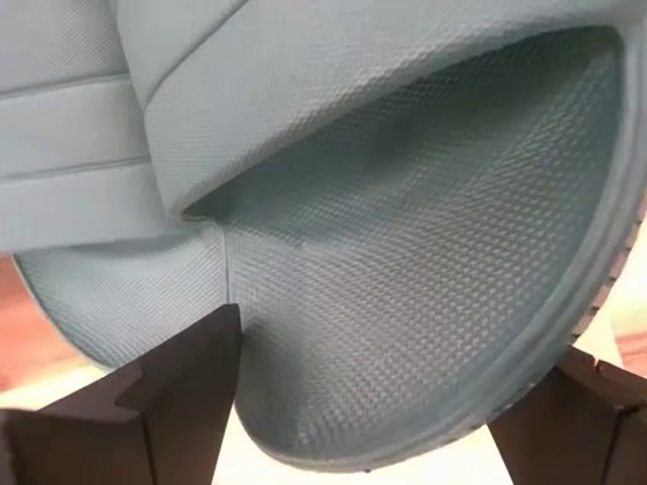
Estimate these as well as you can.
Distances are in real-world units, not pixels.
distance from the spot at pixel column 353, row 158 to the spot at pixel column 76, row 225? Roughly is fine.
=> 0.09 m
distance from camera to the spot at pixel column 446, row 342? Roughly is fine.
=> 0.07 m
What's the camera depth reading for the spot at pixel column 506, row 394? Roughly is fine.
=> 0.07 m
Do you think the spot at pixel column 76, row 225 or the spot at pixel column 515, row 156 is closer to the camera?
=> The spot at pixel column 515, row 156
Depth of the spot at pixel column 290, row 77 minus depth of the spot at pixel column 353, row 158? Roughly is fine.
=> -0.02 m
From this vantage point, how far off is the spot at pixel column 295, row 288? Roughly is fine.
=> 0.10 m
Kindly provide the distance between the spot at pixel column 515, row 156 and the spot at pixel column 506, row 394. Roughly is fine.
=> 0.04 m
